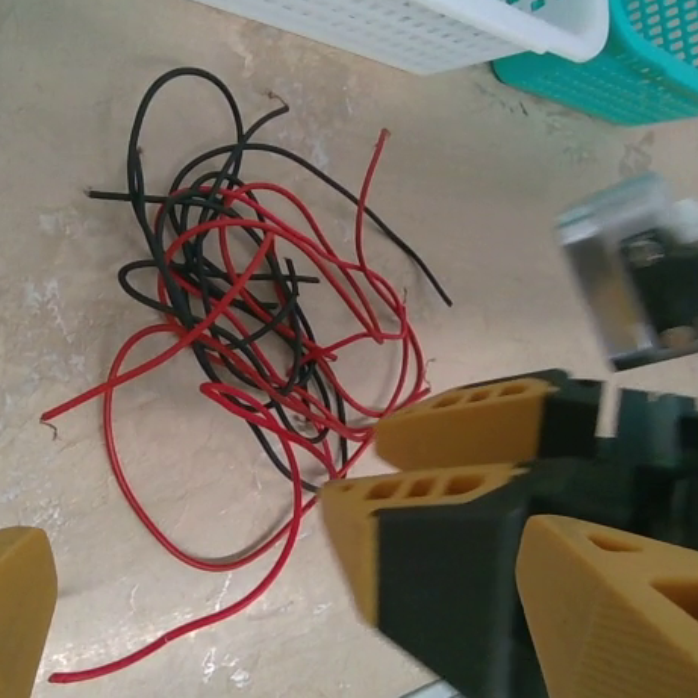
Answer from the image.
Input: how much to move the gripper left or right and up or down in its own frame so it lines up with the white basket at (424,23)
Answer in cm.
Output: 7.2 right; 8.2 up
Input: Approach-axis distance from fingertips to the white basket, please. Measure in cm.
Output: 26.5
